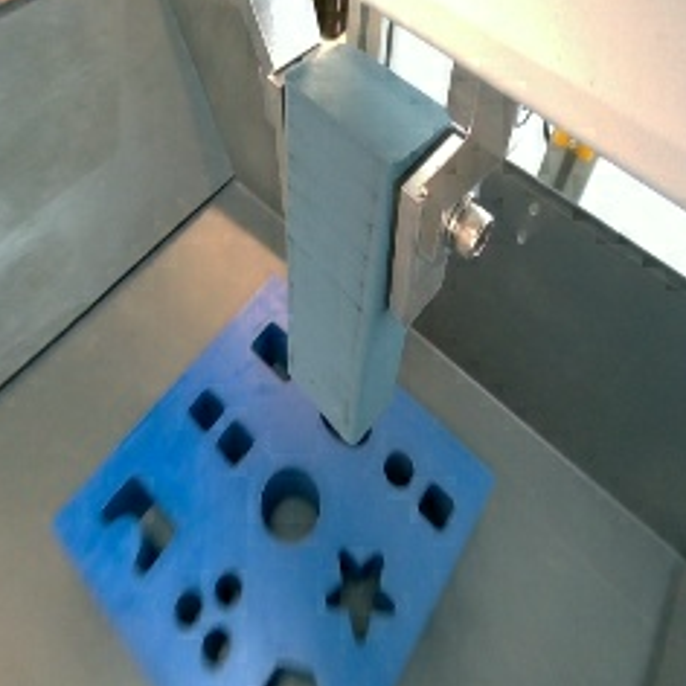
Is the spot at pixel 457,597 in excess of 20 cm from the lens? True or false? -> True
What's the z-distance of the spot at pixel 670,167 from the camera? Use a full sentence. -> From where the picture was taken, the spot at pixel 670,167 is about 6.8 cm away.
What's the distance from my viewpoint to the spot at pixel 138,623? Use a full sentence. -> Judging by eye, the spot at pixel 138,623 is 28.7 cm from the camera.
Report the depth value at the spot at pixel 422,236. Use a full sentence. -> Seen from the camera, the spot at pixel 422,236 lies at a depth of 11.2 cm.
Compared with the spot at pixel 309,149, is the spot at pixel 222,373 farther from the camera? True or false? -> True
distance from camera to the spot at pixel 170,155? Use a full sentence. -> Along the camera's viewing axis, the spot at pixel 170,155 is 49.8 cm out.
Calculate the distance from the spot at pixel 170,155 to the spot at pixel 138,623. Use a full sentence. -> Taking depth into account, the spot at pixel 170,155 and the spot at pixel 138,623 are 36.6 cm apart.
